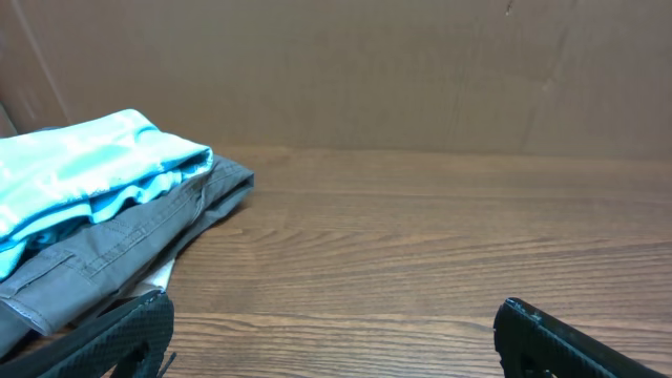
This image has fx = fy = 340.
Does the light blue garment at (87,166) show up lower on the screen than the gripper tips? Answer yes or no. No.
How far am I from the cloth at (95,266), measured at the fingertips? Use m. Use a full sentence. The cloth at (95,266) is located 0.24m from the end effector's fingertips.
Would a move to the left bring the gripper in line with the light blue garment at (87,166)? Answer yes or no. Yes.
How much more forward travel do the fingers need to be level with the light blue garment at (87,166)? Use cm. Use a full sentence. The axial distance from the jaws to the light blue garment at (87,166) is 22cm.
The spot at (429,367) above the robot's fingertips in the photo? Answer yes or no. No.
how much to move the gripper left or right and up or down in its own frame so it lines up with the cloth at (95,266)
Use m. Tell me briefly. Shift 0.18m to the left and 0.09m down.
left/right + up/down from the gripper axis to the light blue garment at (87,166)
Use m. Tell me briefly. Move the gripper 0.23m to the left and 0.05m down.
